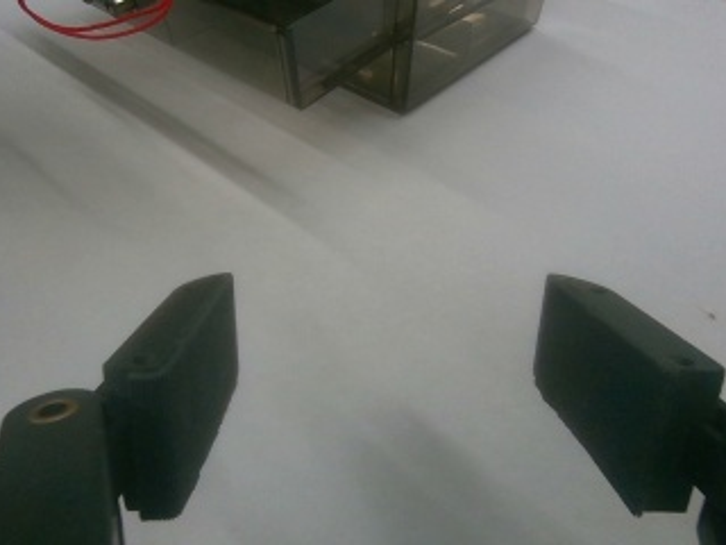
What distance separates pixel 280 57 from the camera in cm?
16.9

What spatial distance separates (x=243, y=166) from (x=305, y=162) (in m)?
0.027

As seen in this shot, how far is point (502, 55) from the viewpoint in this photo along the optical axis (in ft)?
0.918

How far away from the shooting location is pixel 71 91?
24.7cm

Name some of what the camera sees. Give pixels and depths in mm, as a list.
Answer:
- box [409, 44]: 214 mm

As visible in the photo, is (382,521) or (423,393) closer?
(382,521)

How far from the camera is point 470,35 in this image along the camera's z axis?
24.9 centimetres

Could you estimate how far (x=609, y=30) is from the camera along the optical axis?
302 mm

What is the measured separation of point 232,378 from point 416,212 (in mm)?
121

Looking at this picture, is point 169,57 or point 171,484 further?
point 169,57

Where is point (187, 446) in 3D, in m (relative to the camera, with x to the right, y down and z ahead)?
(-0.026, 0.026, 0.072)

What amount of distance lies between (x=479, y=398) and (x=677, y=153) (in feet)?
0.532

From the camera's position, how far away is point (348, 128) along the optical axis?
23.3 centimetres

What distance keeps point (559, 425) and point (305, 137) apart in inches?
6.26

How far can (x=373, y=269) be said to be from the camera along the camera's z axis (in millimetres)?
177

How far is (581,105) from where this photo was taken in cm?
24.9

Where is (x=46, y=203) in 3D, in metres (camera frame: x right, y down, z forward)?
(-0.129, -0.028, 0.195)

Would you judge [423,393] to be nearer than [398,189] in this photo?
Yes
